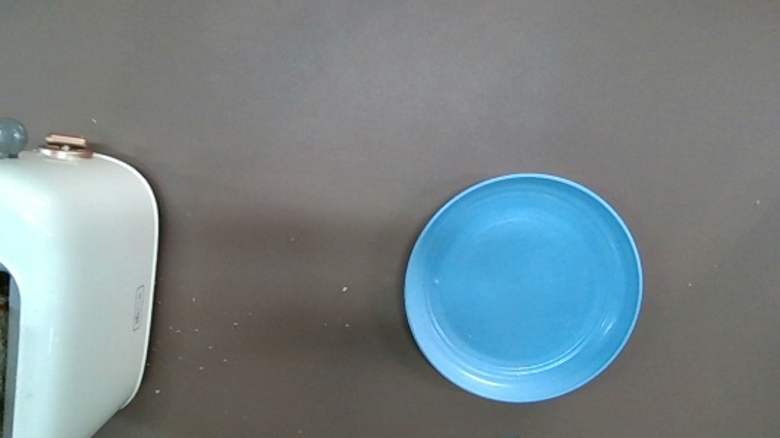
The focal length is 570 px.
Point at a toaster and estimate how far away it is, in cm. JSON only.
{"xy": [53, 222], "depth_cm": 33.5}
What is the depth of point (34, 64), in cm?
47.0
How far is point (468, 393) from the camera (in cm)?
51.3
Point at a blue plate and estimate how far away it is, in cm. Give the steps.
Pixel: (525, 284)
Opposite edges: (405, 287), (641, 287)
Size in pixels = 641 − 405 = 236 px
Actual size ≈ 19.8 cm
Distance from the camera = focal length × actual size / size in pixels = 570 × 19.8 / 236 = 47.8 cm
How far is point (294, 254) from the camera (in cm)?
49.4
